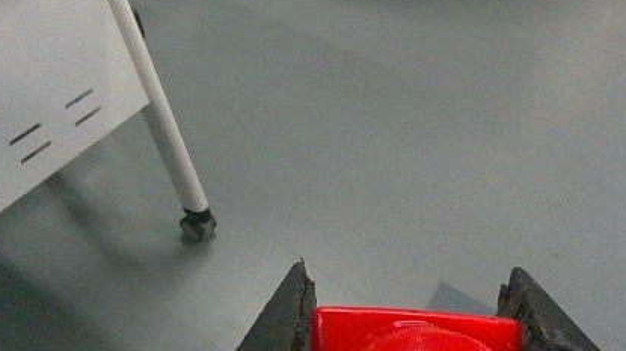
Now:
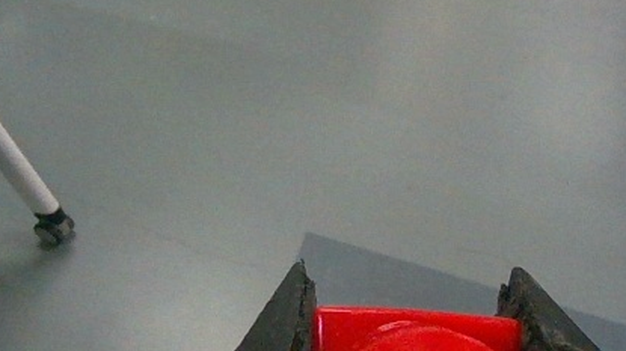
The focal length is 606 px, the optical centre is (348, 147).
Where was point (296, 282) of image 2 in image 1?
on the gripper
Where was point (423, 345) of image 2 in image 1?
on the gripper
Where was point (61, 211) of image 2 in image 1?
[208, 211]
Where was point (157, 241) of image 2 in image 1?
[290, 258]
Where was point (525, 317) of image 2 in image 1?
on the gripper
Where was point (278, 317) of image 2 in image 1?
on the gripper
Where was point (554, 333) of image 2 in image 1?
on the gripper
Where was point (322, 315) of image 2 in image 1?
on the gripper
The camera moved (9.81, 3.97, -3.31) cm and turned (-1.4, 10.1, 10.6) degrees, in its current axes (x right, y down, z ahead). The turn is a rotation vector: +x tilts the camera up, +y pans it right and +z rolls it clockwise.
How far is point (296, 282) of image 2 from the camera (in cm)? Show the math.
Match in image 1: it moves with the camera, so can't triangulate
Estimated depth ≈ 9.3 cm
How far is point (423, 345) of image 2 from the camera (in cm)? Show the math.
Match in image 1: it moves with the camera, so can't triangulate
Estimated depth ≈ 7.7 cm
